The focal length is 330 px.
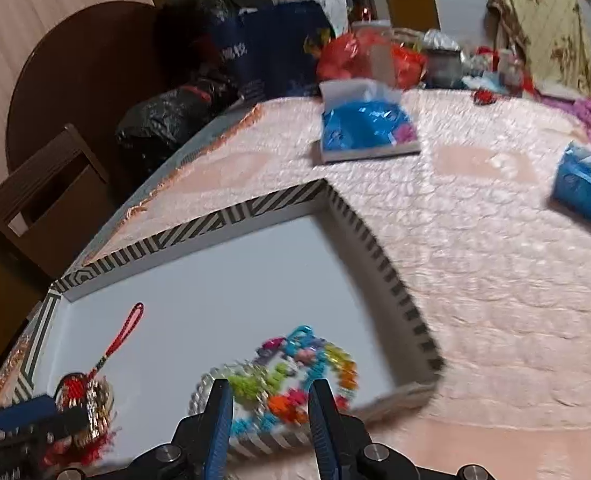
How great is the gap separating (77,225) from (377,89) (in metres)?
0.756

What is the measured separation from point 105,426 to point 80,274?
0.190m

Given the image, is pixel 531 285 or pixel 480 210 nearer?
pixel 531 285

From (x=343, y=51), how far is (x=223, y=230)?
1.711ft

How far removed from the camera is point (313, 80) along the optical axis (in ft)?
2.474

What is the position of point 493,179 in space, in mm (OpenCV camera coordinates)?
(239, -84, 346)

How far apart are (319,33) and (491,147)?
0.511 metres

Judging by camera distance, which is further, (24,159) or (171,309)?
(24,159)

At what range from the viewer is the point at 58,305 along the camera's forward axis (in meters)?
0.305

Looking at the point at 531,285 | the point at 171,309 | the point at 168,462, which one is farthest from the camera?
the point at 171,309

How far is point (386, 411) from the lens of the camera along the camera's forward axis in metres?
0.158

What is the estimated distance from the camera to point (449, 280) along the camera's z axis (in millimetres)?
244

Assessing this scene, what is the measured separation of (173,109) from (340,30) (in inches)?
19.33

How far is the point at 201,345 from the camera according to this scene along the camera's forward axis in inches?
9.46

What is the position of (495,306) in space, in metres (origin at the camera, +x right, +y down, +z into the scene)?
(0.152, 0.042, 0.215)

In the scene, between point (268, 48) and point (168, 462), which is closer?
point (168, 462)

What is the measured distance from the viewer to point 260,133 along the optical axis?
0.596m

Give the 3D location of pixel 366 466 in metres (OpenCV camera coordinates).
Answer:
(0.019, 0.053, 0.065)

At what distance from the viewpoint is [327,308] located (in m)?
0.244

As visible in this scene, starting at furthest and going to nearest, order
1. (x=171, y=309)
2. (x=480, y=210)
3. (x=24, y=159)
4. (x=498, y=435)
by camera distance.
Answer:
(x=24, y=159) → (x=480, y=210) → (x=171, y=309) → (x=498, y=435)

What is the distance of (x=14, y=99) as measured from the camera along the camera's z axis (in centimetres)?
66.4

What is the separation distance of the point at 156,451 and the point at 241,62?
85.6 centimetres

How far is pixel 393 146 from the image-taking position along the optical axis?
415 millimetres
